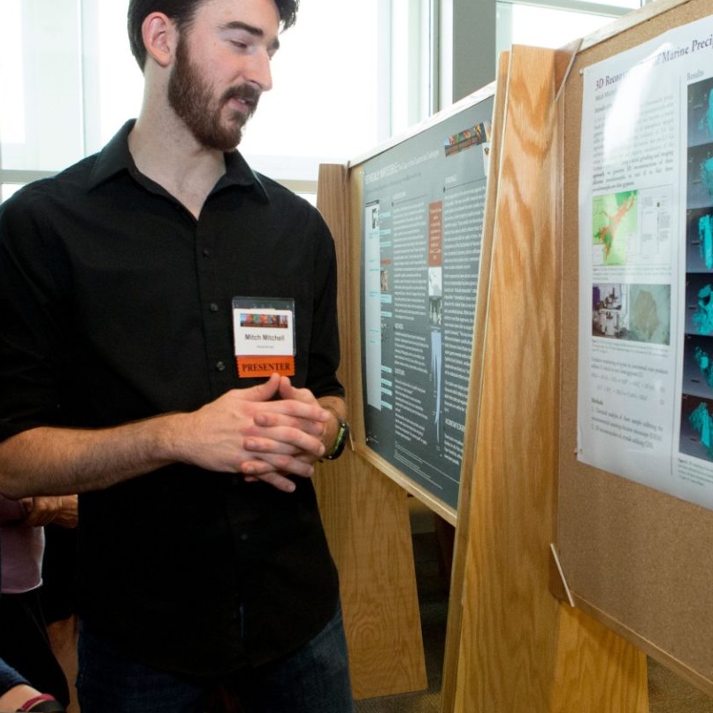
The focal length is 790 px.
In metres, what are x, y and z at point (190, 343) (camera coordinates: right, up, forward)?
(-0.26, 0.02, 1.25)

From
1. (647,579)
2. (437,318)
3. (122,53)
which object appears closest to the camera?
(647,579)

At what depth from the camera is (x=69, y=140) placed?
4.28m

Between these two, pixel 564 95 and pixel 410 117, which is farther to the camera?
pixel 410 117

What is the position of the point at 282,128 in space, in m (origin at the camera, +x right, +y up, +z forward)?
(-0.43, 1.33, 4.66)

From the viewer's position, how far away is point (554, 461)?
1.26 metres

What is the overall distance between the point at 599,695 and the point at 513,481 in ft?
1.35

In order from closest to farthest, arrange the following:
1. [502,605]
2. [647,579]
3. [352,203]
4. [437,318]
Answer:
[647,579] < [502,605] < [437,318] < [352,203]

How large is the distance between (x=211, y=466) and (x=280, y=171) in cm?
377

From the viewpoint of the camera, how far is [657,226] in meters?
1.00

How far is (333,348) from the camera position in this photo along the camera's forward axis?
58.9 inches

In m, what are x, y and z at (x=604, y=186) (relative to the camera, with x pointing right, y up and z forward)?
(0.34, 0.23, 1.10)

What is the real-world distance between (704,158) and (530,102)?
35cm

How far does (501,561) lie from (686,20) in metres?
0.81

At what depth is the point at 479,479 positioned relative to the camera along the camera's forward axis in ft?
4.13

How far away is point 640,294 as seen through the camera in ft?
3.40

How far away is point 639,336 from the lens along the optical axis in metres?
1.04

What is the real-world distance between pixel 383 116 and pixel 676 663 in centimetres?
435

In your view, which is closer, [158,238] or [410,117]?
[158,238]

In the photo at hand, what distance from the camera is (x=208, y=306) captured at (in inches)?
49.5

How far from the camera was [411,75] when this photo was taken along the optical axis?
496cm

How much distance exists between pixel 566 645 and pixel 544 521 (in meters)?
0.22
